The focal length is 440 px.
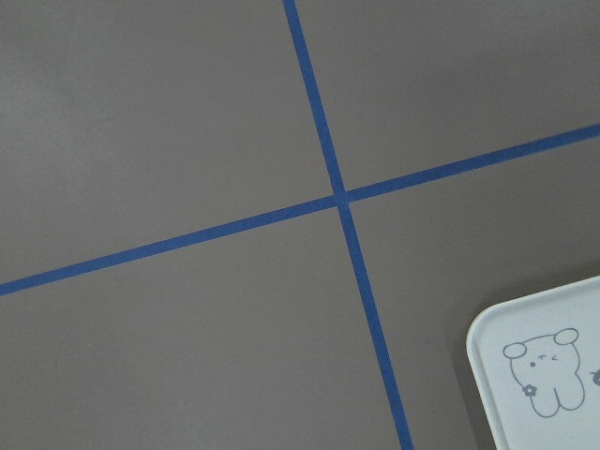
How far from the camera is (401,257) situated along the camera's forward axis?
1.181 feet

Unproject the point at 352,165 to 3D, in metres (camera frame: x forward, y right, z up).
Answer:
(0.367, 0.043, 0.052)

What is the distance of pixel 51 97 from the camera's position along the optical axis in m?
0.395

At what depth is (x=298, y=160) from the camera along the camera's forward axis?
1.218ft

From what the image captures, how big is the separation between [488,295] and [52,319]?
0.374 m

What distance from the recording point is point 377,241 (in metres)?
0.362

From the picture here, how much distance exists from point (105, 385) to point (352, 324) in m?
0.221

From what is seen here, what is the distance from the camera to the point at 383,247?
362 millimetres

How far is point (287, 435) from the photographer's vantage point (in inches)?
14.28

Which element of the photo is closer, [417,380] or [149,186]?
[417,380]

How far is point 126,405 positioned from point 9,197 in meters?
0.215

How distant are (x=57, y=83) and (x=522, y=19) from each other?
0.408 meters

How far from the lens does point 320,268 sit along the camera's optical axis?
0.366 metres

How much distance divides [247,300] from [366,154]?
15.9 cm

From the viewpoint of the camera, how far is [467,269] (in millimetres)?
355

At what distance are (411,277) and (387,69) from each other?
0.175 metres

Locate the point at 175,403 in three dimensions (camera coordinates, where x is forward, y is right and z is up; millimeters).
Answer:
(373, -107, -151)

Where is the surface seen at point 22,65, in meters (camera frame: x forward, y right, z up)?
(0.399, -0.255, 0.149)

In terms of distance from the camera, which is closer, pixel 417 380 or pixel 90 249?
pixel 417 380

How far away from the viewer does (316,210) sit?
368mm
